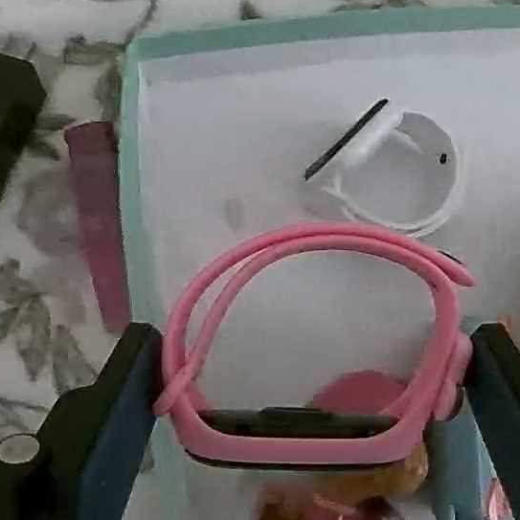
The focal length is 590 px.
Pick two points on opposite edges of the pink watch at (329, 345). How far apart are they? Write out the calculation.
Actual span ≈ 6.2 cm
Edges: (162, 342), (470, 349)
Span in pixels = √((470 - 162)² + (349 - 342)²) = 308 px
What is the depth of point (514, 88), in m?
0.25
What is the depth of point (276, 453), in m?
0.10
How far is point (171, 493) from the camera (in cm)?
16.2
